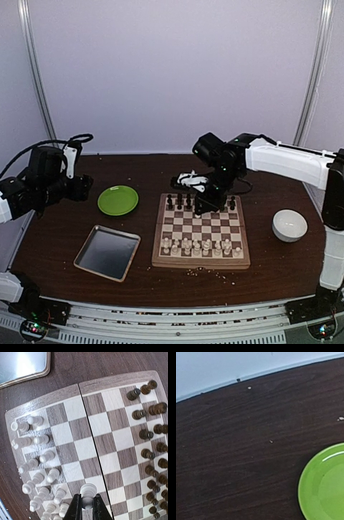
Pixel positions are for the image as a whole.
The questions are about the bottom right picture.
Give the depth of the surface at x=265, y=403 relative to the camera. (in millimeters) Return JSON.

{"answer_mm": 461}

farther from camera: the surface at x=272, y=393 than the surface at x=257, y=488? Return JSON.

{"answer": true}

Estimate the distance from the camera to the table at x=254, y=451. (in millimeters) Return JSON.

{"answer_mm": 400}

Give me the depth of the surface at x=288, y=460. (in millimeters) Return JSON.

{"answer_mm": 368}

